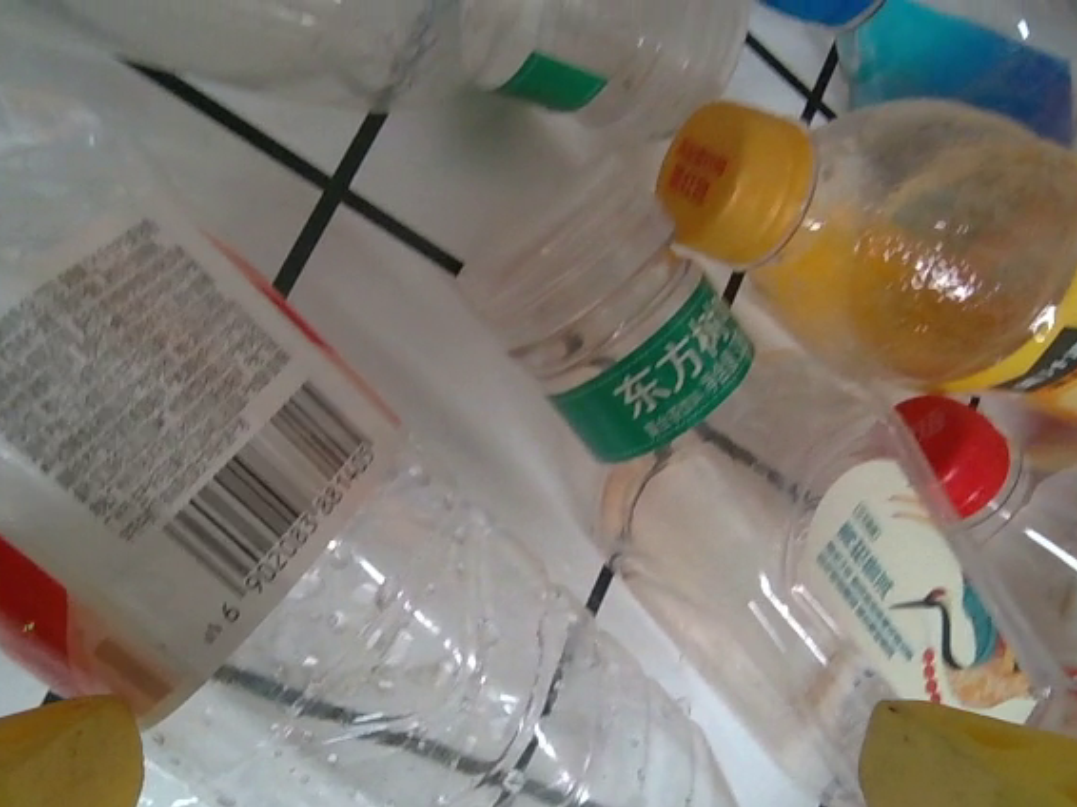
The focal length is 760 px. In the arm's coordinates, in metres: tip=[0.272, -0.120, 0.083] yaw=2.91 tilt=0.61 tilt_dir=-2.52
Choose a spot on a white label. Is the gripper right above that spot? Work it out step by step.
White label: pixel (876, 562)
Spot straight below the gripper: (351, 615)
Error right in the image: about 0.086 m
Error up in the image: about 0.014 m
Image right, in the arm's axes = (cos(yaw), sin(yaw)) = (cos(2.91), sin(2.91)) = (-0.973, 0.230)
Image up, in the arm's axes = (-sin(yaw), cos(yaw)) = (-0.230, -0.973)
Move = error right * image right + error up * image up = 0.086 * (-0.973, 0.230) + 0.014 * (-0.230, -0.973) = (-0.087, 0.006) m
Target = tip + move = (0.272, -0.120) + (-0.087, 0.006) = (0.185, -0.114) m
Length of the move = sqrt((-0.087)^2 + 0.006^2) = 0.087 m
Lined up (within 0.02 m)? 0.087 >= 0.02, so no
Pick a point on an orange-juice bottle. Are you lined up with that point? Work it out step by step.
Orange-juice bottle: pixel (918, 238)
Spot straight below the gripper: (351, 615)
Error right in the image: about 0.114 m
Error up in the image: about 0.081 m
Image right, in the arm's axes = (cos(yaw), sin(yaw)) = (cos(2.91), sin(2.91)) = (-0.973, 0.230)
Image up, in the arm's axes = (-sin(yaw), cos(yaw)) = (-0.230, -0.973)
Move = error right * image right + error up * image up = 0.114 * (-0.973, 0.230) + 0.081 * (-0.230, -0.973) = (-0.130, -0.053) m
Target = tip + move = (0.272, -0.120) + (-0.130, -0.053) = (0.142, -0.173) m
Length of the move = sqrt((-0.130)^2 + (-0.053)^2) = 0.140 m
Lined up (within 0.02 m)? 0.140 >= 0.02, so no
